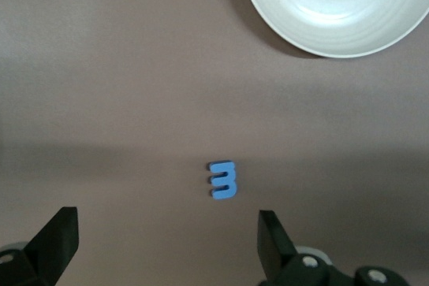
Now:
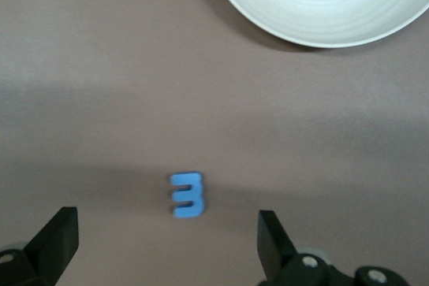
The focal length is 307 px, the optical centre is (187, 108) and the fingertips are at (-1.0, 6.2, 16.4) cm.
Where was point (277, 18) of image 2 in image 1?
[296, 30]
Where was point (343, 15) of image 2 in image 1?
[349, 27]
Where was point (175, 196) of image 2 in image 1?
[212, 182]
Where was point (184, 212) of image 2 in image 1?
[220, 194]
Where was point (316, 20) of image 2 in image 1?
[328, 32]
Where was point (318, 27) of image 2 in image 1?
[329, 38]
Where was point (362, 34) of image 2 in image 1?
[364, 45]
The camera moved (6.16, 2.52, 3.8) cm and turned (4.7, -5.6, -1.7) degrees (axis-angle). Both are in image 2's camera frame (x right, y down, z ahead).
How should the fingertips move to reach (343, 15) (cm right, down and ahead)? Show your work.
Same point in image 1: (349, 27)
Lens distortion: small
Corrected for the turn = (349, 27) rotated by (-4.7, 5.6, 1.7) degrees = (388, 55)
Disparity in x = 388 - 343 = 45 px
Pixels from centre = 388 - 187 = 201 px
Depth = (focal length × move right - pixels from centre × move ahead) / disparity = (307 × 6.16 - 201 × 3.8) / 45 = (1891.12 - 763.8) / 45 = 1127.32 / 45 = 25.1 cm
Right of the camera ≈ 12.9 cm
Down from the camera ≈ -7.8 cm
Offset = (right, down, depth) - fingertips = (12.9, -7.8, 25.1) - (-1.0, 6.2, 16.4) = (13.9, -14.0, 8.7) cm
Between the fingers? no
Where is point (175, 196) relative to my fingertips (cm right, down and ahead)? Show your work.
Same point in image 1: (212, 182)
Lens distortion: small
Corrected for the turn = (212, 182) rotated by (-4.7, 5.6, 1.7) degrees = (241, 212)
Disparity in x = 241 - 175 = 66 px
Pixels from centre = 241 - 187 = 54 px
Depth = (focal length × move right - pixels from centre × move ahead) / disparity = (307 × 6.16 - 54 × 3.8) / 66 = (1891.12 - 205.2) / 66 = 1685.92 / 66 = 25.5 cm
Right of the camera = (x - centre x) × depth / focal length = (175 - 187) × 25.5 / 307 = -1.0 cm
Down from the camera = (y - centre y) × depth / focal length = (196 - 108) × 25.5 / 307 = 7.3 cm
Offset = (right, down, depth) - fingertips = (-1.0, 7.3, 25.5) - (-1.0, 6.2, 16.4) = (0.0, 1.1, 9.1) cm
Between the fingers? no
